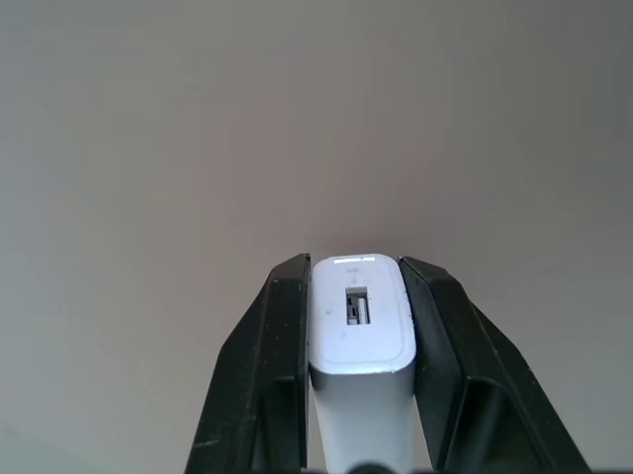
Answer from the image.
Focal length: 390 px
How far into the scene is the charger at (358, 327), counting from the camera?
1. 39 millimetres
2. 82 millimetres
2. 82 millimetres
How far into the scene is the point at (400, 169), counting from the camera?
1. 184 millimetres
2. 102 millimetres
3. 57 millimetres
2. 102 millimetres
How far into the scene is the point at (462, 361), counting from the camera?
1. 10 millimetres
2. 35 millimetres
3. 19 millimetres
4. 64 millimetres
4. 64 millimetres
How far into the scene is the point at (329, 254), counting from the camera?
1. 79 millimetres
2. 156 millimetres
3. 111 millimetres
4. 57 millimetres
3. 111 millimetres
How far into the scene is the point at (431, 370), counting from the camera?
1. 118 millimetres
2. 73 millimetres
2. 73 millimetres
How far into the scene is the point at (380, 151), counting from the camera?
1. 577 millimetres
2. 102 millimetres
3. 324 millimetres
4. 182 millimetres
2. 102 millimetres
